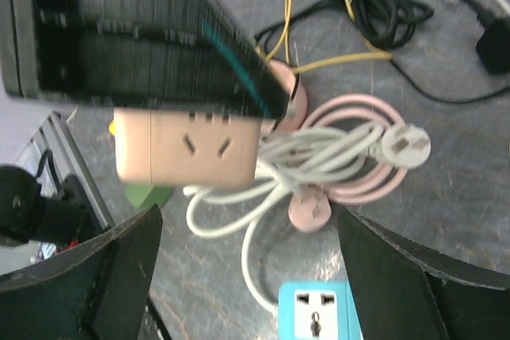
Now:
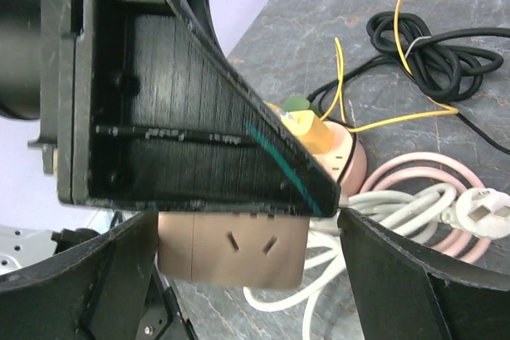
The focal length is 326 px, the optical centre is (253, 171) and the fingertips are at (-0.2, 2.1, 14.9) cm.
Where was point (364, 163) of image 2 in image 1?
[305, 103]
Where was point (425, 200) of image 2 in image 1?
[356, 135]
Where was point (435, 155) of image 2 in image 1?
[368, 96]
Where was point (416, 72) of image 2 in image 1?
[358, 16]
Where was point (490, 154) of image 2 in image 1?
[414, 98]
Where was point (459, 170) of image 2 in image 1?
[387, 111]
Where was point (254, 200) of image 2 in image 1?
[209, 101]
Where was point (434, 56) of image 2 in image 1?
[376, 2]
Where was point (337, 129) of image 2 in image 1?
[281, 68]
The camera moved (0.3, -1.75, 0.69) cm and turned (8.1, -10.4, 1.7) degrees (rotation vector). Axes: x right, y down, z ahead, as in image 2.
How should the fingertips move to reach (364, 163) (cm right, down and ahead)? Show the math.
In image 1: (305, 103)
Lens distortion: small
Corrected for the turn = (305, 103) rotated by (-8.1, 10.4, -1.7) degrees = (365, 146)
Disparity in y = 146 - 163 = -17 px
Pixels from centre = 146 - 171 = -25 px
Depth = (focal length × move down - pixels from centre × move ahead) / disparity = (326 × (-1.75) - (-25) × 0.69) / (-17) = (-570.5 - (-17.25)) / (-17) = -553.25 / (-17) = 32.5 cm
Right of the camera = (x - centre x) × depth / focal length = (364 - 253) × 32.5 / 326 = 11.1 cm
Down from the camera = (y - centre y) × depth / focal length = (163 - 171) × 32.5 / 326 = -0.8 cm
From the fingertips = (right, down, depth) - fingertips = (11.1, -0.8, 32.5) - (-0.2, 2.1, 14.9) = (11.3, -2.9, 17.6) cm
Is that point where the fingertips would close? no
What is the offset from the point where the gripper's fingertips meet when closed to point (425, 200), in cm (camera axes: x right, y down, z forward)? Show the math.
In image 1: (356, 135)
Lens distortion: small
Corrected for the turn = (356, 135) rotated by (-8.1, 10.4, -1.7) degrees = (424, 176)
Disparity in y = 176 - 200 = -24 px
Pixels from centre = 176 - 171 = 5 px
Depth = (focal length × move down - pixels from centre × move ahead) / disparity = (326 × (-1.75) - 5 × 0.69) / (-24) = (-570.5 - 3.45) / (-24) = -573.95 / (-24) = 23.9 cm
Right of the camera ≈ 12.8 cm
Down from the camera ≈ 2.2 cm
From the fingertips = (right, down, depth) - fingertips = (12.8, 2.2, 23.9) - (-0.2, 2.1, 14.9) = (13.0, 0.1, 9.0) cm
Is that point where the fingertips would close? no
